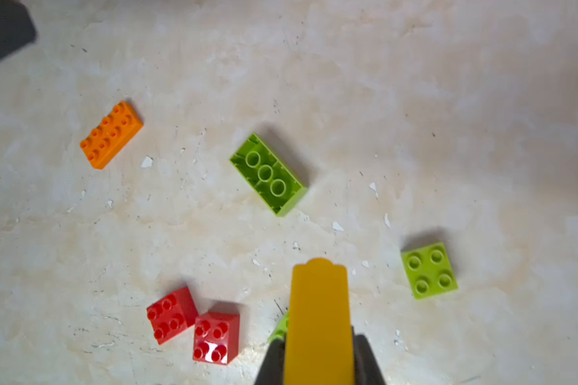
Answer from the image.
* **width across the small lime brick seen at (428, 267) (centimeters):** 3
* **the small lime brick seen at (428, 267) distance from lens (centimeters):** 24
